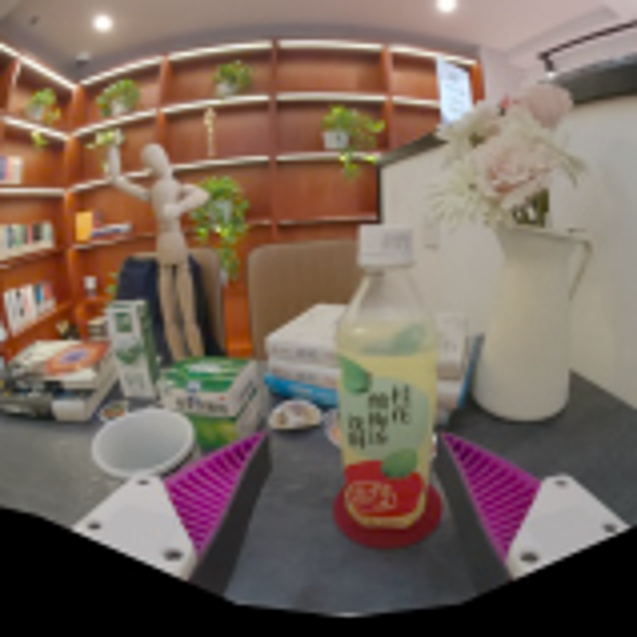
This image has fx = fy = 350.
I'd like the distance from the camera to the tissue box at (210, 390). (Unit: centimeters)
Approximately 31.0 centimeters

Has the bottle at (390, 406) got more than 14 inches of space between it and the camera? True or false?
False

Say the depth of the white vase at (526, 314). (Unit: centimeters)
Approximately 30.3 centimeters

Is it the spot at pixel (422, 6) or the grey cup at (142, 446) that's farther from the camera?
The spot at pixel (422, 6)

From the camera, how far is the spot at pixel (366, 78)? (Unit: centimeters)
Approximately 217.2 centimeters

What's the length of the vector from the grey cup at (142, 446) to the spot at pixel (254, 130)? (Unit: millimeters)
Approximately 2451 millimeters

